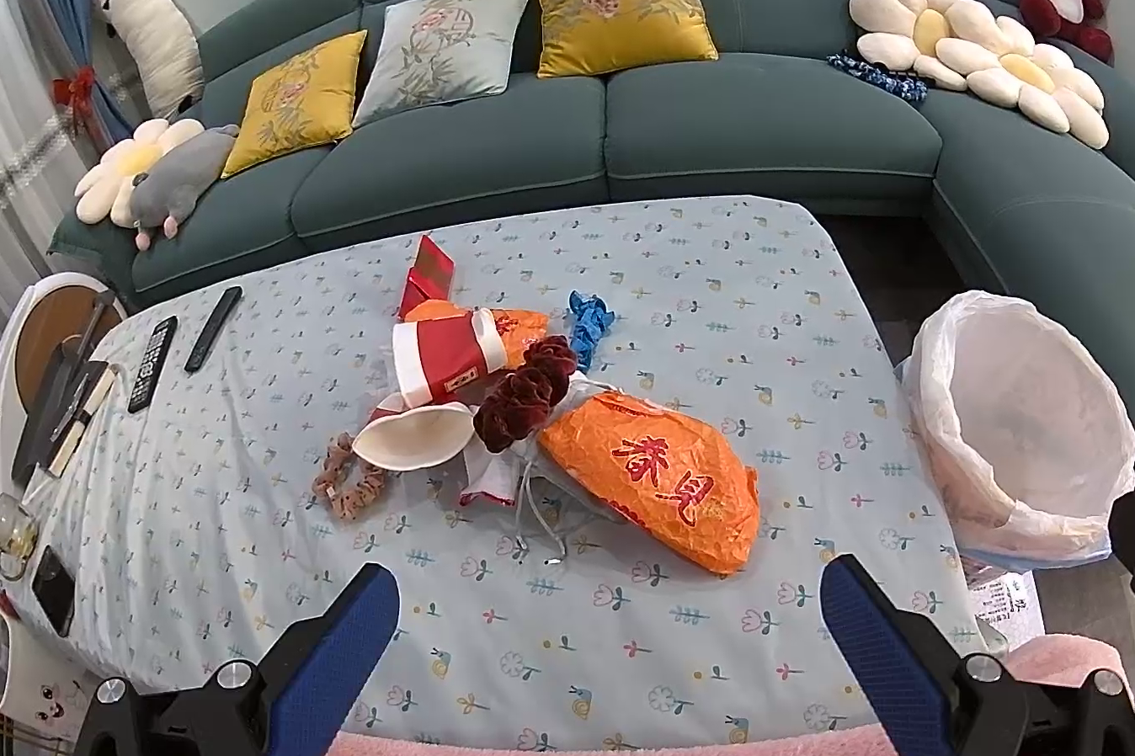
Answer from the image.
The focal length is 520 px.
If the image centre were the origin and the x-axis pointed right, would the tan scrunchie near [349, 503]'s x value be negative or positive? negative
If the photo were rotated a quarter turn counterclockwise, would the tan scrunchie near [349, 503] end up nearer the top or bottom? bottom
